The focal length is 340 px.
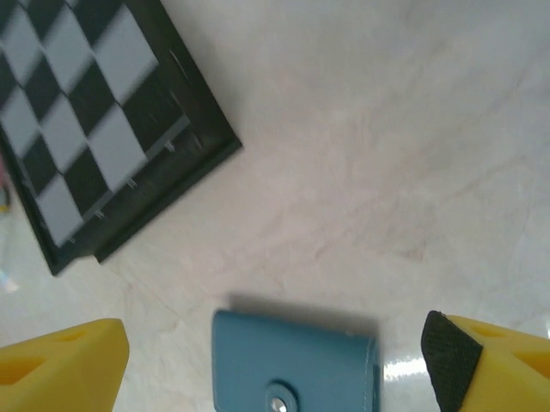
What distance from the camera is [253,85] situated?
0.207 meters

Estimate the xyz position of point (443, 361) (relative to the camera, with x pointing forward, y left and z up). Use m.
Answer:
(0.083, -0.043, -0.038)

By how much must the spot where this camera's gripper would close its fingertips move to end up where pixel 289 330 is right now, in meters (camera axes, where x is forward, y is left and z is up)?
(0.105, -0.009, -0.038)

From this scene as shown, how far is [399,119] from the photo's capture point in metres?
0.171

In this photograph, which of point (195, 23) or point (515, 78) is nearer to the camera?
point (515, 78)

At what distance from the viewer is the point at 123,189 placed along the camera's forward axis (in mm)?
213

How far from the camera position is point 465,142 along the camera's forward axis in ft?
0.519

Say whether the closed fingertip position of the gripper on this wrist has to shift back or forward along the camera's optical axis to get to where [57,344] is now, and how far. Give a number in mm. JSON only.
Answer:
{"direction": "back", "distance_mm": 19}

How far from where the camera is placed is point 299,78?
193mm

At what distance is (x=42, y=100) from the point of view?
24.4 cm

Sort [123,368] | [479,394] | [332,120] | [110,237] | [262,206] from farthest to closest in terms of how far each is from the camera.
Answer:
[110,237]
[262,206]
[332,120]
[123,368]
[479,394]

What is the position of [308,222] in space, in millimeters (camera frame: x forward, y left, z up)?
(201, -22, -9)

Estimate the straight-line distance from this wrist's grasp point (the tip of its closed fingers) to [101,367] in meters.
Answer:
0.044

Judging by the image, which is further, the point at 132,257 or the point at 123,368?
the point at 132,257

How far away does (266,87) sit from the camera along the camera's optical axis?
204 millimetres

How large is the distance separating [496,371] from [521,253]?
115 mm

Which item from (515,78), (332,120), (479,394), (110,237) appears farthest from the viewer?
(110,237)

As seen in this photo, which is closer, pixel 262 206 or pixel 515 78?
pixel 515 78

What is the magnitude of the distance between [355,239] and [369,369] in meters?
0.068

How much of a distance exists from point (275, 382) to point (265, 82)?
0.589 feet

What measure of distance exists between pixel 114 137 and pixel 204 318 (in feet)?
0.458

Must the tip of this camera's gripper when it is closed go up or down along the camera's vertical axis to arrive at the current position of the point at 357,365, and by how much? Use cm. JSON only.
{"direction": "down", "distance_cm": 4.8}

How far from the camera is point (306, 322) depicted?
0.209 m

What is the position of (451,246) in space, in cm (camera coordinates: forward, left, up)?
(16.6, -8.9, -2.0)

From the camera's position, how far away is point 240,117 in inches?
8.44

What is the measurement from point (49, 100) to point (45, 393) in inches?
9.47

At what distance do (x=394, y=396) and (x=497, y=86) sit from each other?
0.553 feet
